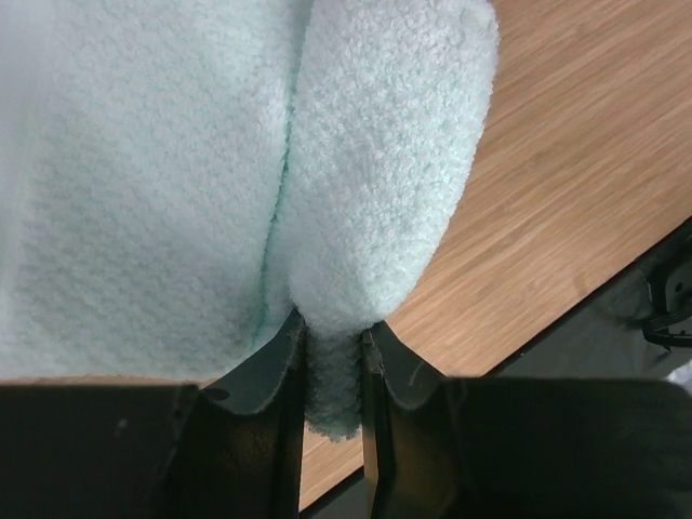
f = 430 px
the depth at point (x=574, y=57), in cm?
About 17.5cm
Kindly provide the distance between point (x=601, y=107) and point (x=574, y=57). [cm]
About 2.9cm
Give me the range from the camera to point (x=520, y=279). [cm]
About 20.7cm
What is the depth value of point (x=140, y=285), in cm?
About 12.9cm
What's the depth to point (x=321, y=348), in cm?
About 11.9cm
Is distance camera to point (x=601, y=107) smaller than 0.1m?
Nope
